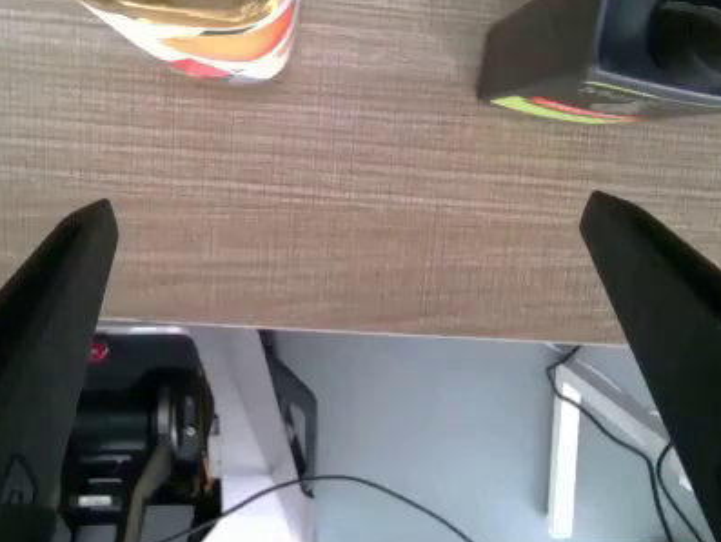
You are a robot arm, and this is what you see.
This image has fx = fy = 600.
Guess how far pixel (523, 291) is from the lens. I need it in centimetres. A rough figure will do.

30 cm

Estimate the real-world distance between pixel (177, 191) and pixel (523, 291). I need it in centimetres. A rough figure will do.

18 cm

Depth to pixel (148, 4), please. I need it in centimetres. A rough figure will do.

13 cm

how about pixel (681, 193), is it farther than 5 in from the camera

Yep

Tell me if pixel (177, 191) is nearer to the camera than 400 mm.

Yep

